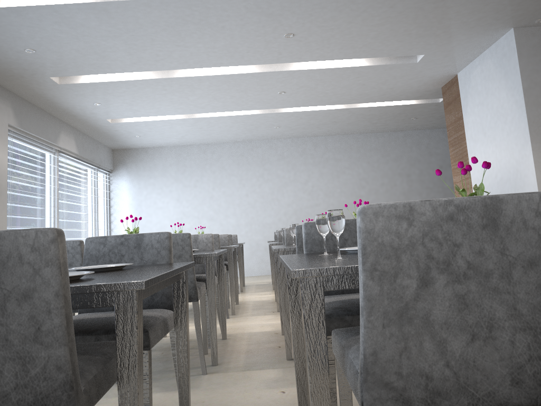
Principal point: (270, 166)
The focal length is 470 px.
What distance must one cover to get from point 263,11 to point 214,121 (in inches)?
140

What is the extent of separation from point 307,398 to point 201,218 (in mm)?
7077

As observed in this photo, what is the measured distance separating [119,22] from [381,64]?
2843mm

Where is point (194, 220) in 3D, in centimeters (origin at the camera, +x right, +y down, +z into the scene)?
(-140, 100, 862)

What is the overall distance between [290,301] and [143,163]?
7463 mm

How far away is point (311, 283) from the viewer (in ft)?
3.54

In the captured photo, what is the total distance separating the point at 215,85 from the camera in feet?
18.1

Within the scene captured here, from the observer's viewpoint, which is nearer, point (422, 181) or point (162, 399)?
point (162, 399)

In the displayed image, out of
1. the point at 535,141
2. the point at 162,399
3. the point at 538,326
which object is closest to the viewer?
the point at 538,326

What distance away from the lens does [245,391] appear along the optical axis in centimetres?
218

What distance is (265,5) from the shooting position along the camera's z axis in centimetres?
368

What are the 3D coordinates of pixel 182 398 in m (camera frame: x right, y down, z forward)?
(-0.32, 0.84, 1.68)

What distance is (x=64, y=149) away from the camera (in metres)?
6.67

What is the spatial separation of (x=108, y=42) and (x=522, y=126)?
153 inches

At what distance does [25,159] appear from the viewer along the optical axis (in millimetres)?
5771

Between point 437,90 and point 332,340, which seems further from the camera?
point 437,90

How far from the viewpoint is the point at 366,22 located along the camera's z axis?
13.5ft

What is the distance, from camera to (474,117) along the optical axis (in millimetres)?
5338

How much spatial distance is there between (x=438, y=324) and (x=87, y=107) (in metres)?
5.91

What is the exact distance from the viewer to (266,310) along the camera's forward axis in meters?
4.50

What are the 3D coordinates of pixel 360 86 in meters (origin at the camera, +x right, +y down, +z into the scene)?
(1.15, -1.01, 5.96)

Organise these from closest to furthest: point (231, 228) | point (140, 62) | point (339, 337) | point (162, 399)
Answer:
point (339, 337), point (162, 399), point (140, 62), point (231, 228)

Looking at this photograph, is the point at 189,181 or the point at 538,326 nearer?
the point at 538,326
